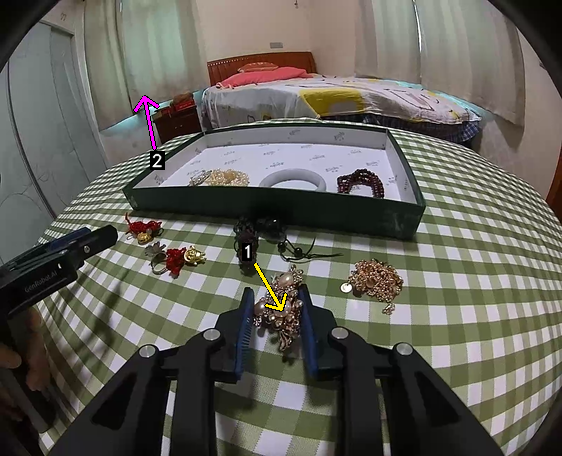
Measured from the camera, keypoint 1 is 4.2 in away.
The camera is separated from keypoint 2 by 63.0 in.
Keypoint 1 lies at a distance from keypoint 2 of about 101.8 in.
